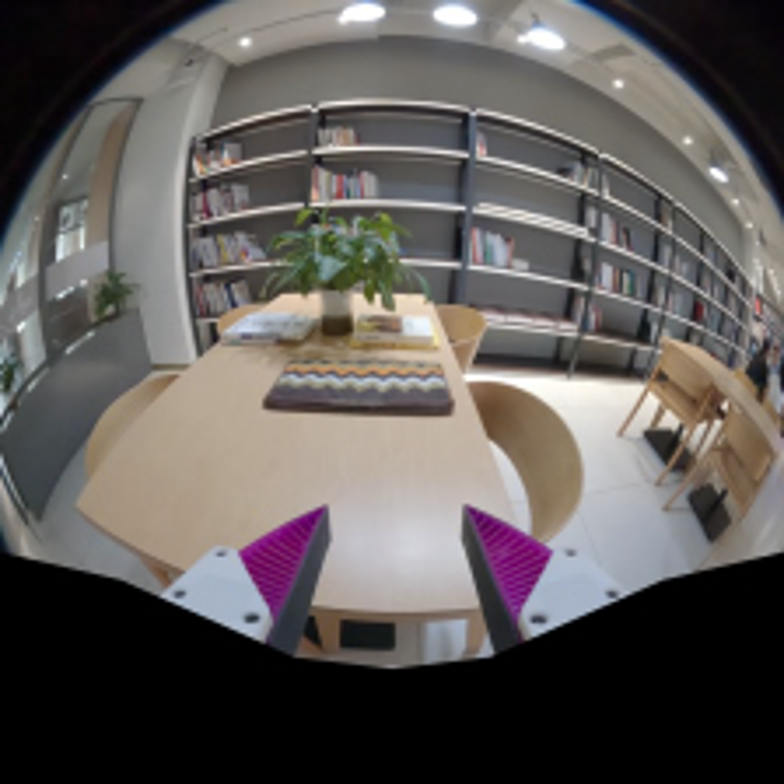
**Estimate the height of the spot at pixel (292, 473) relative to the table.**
Its height is 0.000 m.

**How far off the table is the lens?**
The camera is at 0.304 m.

